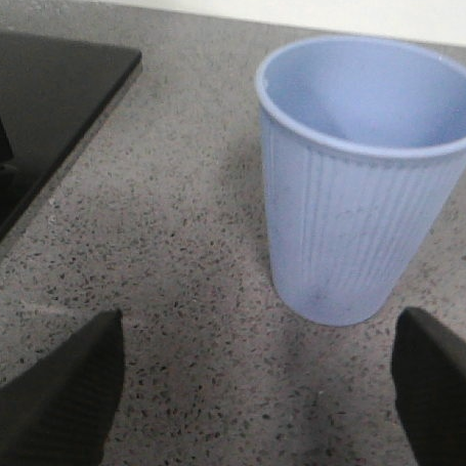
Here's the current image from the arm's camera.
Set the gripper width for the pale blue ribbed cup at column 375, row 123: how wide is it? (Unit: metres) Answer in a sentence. From the image, the width of the pale blue ribbed cup at column 375, row 123 is estimated at 0.072 m.
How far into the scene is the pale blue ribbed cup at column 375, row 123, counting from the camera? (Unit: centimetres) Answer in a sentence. The pale blue ribbed cup at column 375, row 123 is at a depth of 22.3 cm.
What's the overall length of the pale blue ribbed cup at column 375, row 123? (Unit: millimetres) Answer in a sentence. The object referred to as the pale blue ribbed cup at column 375, row 123 is roughly 109 mm long.
